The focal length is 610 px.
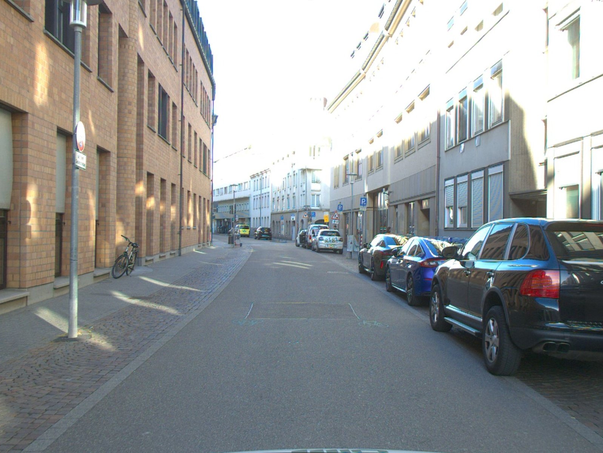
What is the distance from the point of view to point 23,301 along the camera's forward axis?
1128 centimetres

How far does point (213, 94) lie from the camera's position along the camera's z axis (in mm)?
49813

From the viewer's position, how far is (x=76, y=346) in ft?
26.4

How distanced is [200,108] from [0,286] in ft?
107

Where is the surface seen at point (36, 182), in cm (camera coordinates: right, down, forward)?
(-508, -80, 1172)

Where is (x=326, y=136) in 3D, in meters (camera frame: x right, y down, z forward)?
(2.91, -9.84, 69.75)

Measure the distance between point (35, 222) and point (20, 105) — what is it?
2123 millimetres

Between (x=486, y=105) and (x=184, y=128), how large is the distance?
20095 millimetres

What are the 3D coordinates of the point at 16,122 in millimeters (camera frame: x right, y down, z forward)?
(-5295, -1835, 11360)

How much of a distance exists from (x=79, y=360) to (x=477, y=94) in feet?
49.7

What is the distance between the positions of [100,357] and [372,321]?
177 inches

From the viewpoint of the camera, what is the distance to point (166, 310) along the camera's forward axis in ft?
38.0

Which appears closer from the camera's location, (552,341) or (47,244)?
(552,341)

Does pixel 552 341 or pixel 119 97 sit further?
pixel 119 97

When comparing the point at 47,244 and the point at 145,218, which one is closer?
the point at 47,244

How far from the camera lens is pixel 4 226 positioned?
11.3 meters

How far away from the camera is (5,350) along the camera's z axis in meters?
7.89

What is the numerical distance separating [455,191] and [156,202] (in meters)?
12.0

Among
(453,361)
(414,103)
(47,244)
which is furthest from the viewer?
(414,103)

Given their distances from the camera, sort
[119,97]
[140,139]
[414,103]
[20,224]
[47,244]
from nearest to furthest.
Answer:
[20,224]
[47,244]
[119,97]
[140,139]
[414,103]

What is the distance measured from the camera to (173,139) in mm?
30853

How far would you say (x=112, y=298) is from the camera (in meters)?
13.6

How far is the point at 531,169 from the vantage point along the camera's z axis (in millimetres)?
15337
